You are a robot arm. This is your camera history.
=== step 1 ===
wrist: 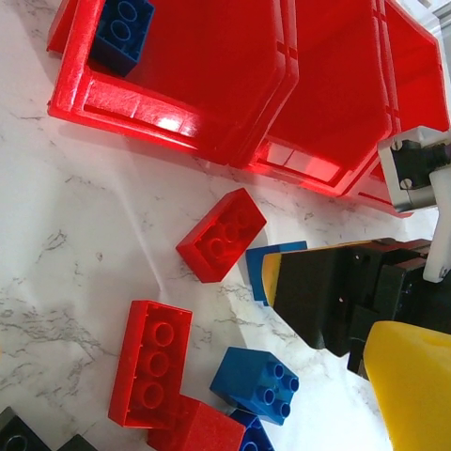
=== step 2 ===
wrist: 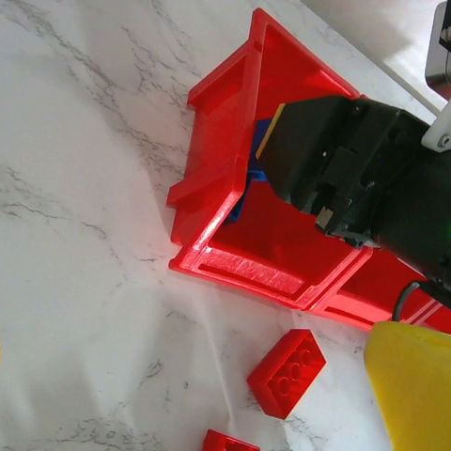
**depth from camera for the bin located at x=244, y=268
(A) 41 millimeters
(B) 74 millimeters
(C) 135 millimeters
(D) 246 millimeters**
D

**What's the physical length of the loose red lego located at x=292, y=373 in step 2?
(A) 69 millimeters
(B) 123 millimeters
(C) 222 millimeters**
A

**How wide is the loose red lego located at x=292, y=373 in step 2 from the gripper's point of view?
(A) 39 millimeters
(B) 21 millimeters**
A

